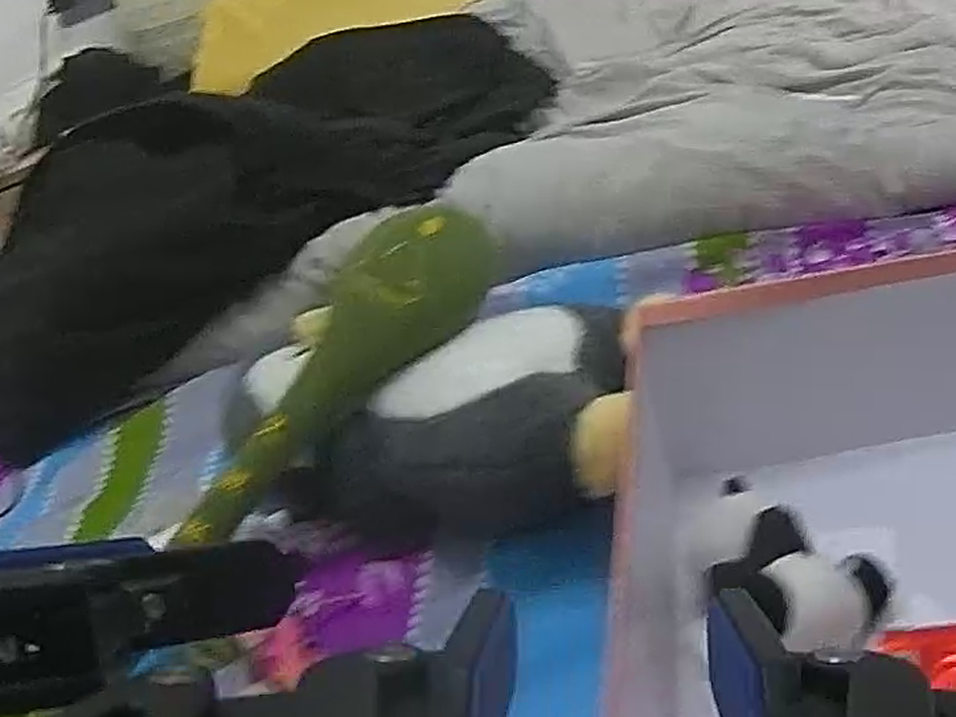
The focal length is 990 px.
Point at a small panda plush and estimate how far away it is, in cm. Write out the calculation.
Pixel: (750, 541)
Endpoints: (695, 521), (873, 629)
Size in the image = √((873 − 695)² + (629 − 521)²) = 208 px
True size ≈ 10.0 cm
Distance = focal length × true size ÷ size in the image = 990 × 10.0 ÷ 208 = 47.6 cm
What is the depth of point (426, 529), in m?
0.580
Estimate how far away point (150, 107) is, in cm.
83.7
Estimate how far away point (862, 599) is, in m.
0.431
